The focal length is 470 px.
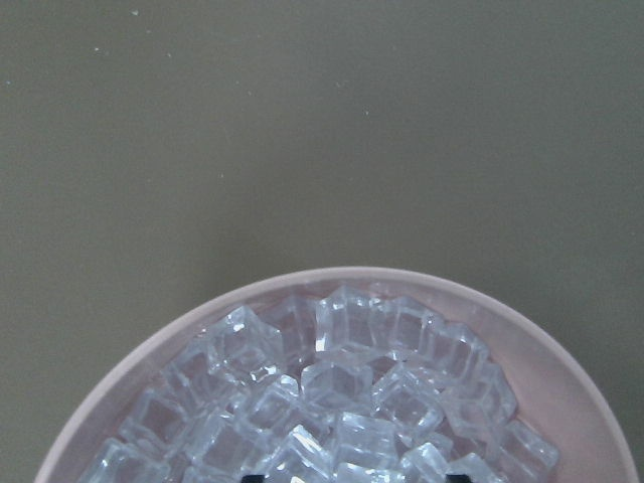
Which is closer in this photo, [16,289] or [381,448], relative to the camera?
[381,448]

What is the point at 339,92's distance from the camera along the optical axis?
23.6 centimetres

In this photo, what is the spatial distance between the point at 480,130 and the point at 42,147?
216 mm

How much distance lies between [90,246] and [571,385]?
21.0cm

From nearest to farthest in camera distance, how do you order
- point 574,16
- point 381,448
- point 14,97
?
1. point 381,448
2. point 14,97
3. point 574,16

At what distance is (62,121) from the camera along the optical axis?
0.722 ft

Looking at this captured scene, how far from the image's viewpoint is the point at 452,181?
0.799 ft

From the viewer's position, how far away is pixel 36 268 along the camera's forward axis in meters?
0.220

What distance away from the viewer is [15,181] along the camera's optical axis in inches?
8.60

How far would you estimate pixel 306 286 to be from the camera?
0.491ft

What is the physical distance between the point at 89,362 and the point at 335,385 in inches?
4.94

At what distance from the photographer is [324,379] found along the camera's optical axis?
179 mm

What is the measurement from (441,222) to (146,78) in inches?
6.41

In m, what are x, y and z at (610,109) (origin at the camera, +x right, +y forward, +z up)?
(0.156, 0.253, 0.073)

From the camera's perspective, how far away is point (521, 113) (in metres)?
0.247

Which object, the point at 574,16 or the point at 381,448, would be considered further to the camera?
the point at 574,16

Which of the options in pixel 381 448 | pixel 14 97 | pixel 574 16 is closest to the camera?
pixel 381 448

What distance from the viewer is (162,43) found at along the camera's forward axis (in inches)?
8.85

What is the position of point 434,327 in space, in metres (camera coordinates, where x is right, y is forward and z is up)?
(0.043, 0.179, -0.032)

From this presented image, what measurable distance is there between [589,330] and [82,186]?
272 mm

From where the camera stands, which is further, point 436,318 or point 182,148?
point 182,148

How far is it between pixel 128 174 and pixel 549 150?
0.711ft

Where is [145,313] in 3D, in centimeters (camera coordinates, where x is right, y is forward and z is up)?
(-8.6, 22.7, -3.4)
